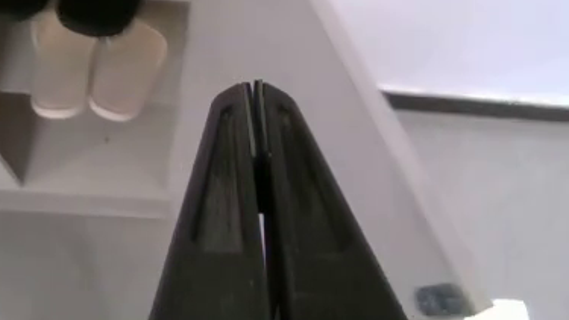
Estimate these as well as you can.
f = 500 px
Question: distance camera the spot at pixel (82,316)
I need it in centimeters. Format: JSON
Answer: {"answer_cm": 87}

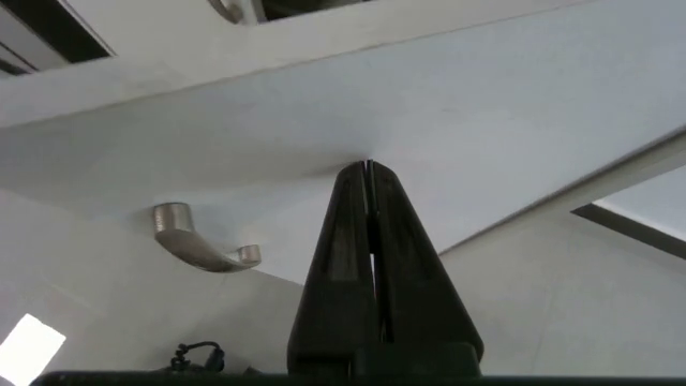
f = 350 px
Question: distance camera the spot at pixel (167,355)
I need it in centimeters. Format: JSON
Answer: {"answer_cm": 83}

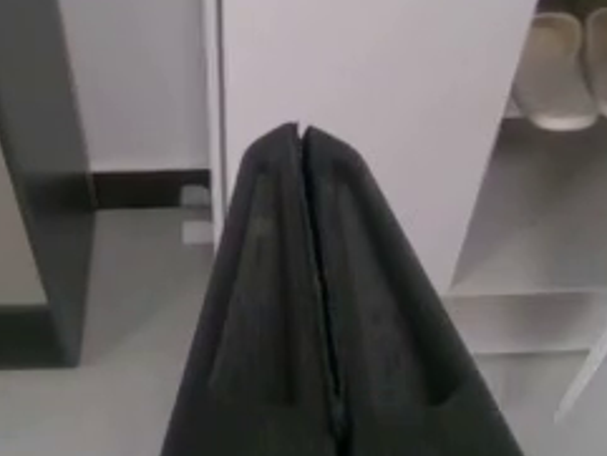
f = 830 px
Question: distance camera the spot at pixel (124,79)
I need it in centimeters. Format: JSON
Answer: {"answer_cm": 101}

